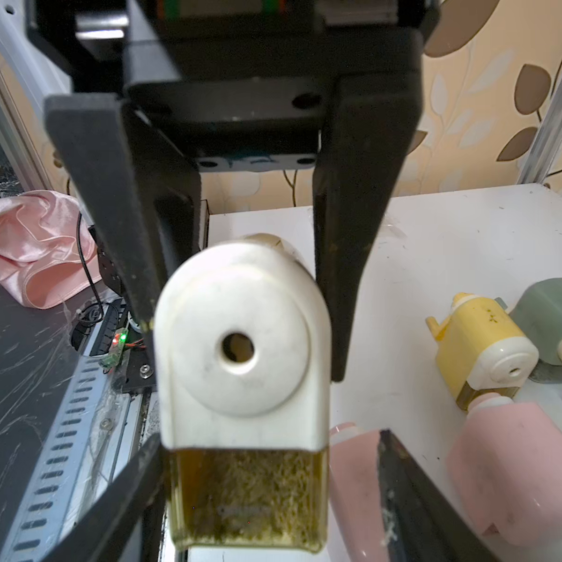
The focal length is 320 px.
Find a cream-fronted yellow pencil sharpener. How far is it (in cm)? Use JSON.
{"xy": [488, 356], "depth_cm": 26.1}
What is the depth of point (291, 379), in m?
0.077
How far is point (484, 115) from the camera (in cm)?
61.9
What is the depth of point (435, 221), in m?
0.559
